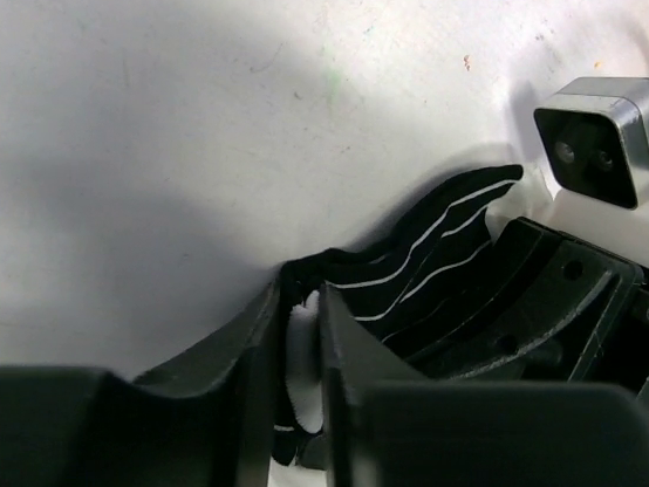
Prompt: Can you tell if pixel x=497, y=348 is closer to the camera than pixel x=513, y=80? True or false?
Response: true

Prompt: Looking at this photo, is pixel x=541, y=321 or pixel x=305, y=45 farther from where the picture was taken? Answer in a sentence.
Response: Comparing pixel x=305, y=45 and pixel x=541, y=321, the more distant object is pixel x=541, y=321.

Prompt: What's the depth of pixel x=501, y=148 in this frame? Answer in a sentence.
Response: Along the camera's viewing axis, pixel x=501, y=148 is 20.6 centimetres out.

Prompt: 8 centimetres — is pixel x=475, y=197 closer than that to the camera? True or false?
Response: false

Prompt: What's the range from the camera to pixel x=162, y=292? Answer in a sentence.
Response: Pixel x=162, y=292 appears at a camera distance of 12.8 centimetres.

